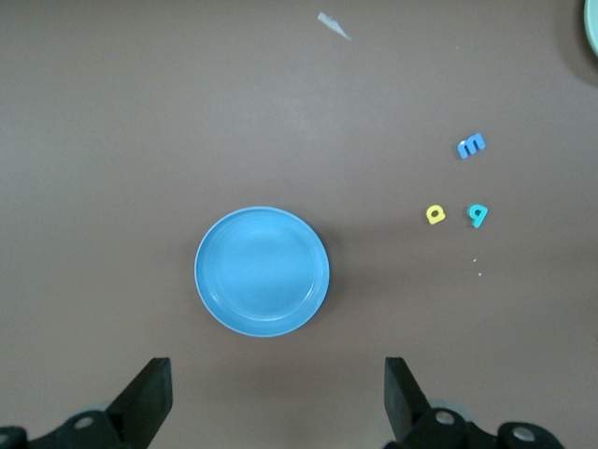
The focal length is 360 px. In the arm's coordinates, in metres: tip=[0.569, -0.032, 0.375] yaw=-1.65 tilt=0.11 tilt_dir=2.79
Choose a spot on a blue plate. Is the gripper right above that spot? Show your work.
Blue plate: pixel (263, 270)
Where the gripper would land: (302, 223)
Error right in the image ≈ -0.061 m
Error up in the image ≈ -0.076 m
Image right, in the arm's axes = (cos(yaw), sin(yaw)) = (cos(-1.65), sin(-1.65)) = (-0.079, -0.997)
Image up, in the arm's axes = (-sin(yaw), cos(yaw)) = (0.997, -0.079)
Move = error right × image right + error up × image up = -0.061 × (-0.079, -0.997) + (-0.076) × (0.997, -0.079) = (-0.071, 0.067) m
Target = tip + move = (0.569, -0.032) + (-0.071, 0.067) = (0.498, 0.035) m
Length of the move = √((-0.071)² + 0.067²) = 0.098 m
Lined up (within 0.02 m)? 0.098 ≥ 0.02, so no
